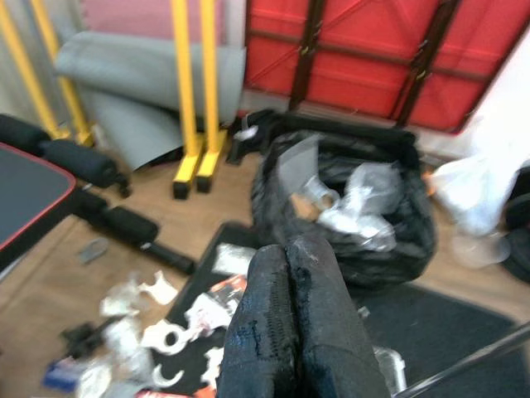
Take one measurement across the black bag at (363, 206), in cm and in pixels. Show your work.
True size ~ 46.2 cm
Opposite edges: (253, 191), (431, 216)
Apparent size = sqrt((431 - 253)**2 + (216 - 191)**2) = 180 px
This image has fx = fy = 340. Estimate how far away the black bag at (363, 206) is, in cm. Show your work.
Distance = focal length * true size / apparent size = 340 * 46.2 / 180 = 87.3 cm
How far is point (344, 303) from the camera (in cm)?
7.0
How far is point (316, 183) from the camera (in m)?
0.977
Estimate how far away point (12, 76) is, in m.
1.096
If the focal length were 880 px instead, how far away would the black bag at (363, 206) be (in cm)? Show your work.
Distance = focal length * true size / apparent size = 880 * 46.2 / 180 = 225.9 cm
